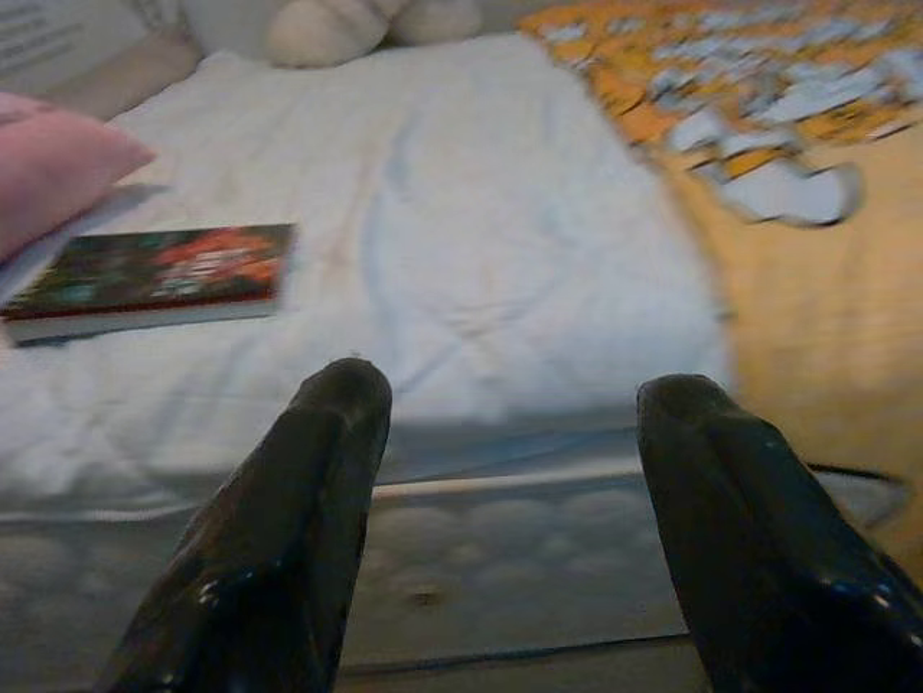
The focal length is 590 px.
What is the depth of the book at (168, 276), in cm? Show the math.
Real size: about 20.0 cm
Endpoints: (13, 296), (284, 262)
Apparent size = sqrt((284 - 13)^2 + (296 - 262)^2) = 273 px
Depth = focal length * real size / apparent size = 590 * 20.0 / 273 = 43.2 cm
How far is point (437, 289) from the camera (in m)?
0.460
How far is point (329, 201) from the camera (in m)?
0.605
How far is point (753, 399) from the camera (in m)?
0.406
